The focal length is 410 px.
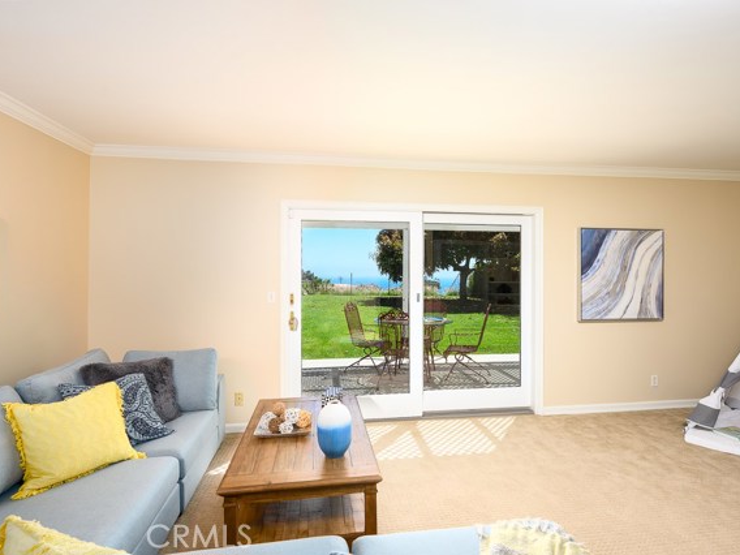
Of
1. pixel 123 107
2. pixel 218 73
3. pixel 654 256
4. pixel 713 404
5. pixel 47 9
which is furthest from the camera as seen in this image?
pixel 654 256

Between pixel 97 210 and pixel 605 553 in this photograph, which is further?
pixel 97 210

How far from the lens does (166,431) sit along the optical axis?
259cm

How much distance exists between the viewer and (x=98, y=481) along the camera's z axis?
2.00 m

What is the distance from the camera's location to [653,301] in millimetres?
4239

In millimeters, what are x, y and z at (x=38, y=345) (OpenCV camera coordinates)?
(-2399, 497, 3091)

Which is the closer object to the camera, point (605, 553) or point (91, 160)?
point (605, 553)

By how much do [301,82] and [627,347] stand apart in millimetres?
4075

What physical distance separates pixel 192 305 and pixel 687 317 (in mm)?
5071

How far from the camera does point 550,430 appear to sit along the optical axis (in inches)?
147

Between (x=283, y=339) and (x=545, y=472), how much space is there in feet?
8.00

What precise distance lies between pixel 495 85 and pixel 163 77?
192 centimetres

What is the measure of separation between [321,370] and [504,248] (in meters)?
2.28

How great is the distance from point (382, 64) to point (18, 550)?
7.56 feet

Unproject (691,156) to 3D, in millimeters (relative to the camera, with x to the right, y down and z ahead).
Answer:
(3061, -1147, 3791)

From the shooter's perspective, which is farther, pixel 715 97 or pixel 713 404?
pixel 713 404

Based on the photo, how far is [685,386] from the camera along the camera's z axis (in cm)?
432

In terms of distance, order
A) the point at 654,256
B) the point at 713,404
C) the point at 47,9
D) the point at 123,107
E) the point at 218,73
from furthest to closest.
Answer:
the point at 654,256 → the point at 713,404 → the point at 123,107 → the point at 218,73 → the point at 47,9

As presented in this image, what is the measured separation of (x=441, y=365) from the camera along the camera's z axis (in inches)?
168

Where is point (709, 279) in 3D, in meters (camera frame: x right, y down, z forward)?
(3.70, 0.02, 4.33)

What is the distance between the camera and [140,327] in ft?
12.3

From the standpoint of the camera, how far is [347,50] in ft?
6.79

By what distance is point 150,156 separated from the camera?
3.77 metres
